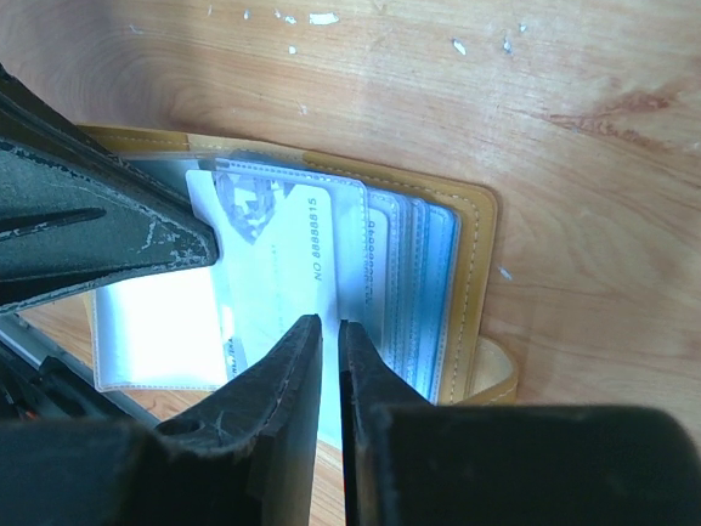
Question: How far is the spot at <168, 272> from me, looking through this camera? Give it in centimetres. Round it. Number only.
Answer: 17

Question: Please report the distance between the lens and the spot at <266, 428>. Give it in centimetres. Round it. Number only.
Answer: 7

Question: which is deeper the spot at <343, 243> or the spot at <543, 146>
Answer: spot at <343, 243>

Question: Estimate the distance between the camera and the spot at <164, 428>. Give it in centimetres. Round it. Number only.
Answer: 7

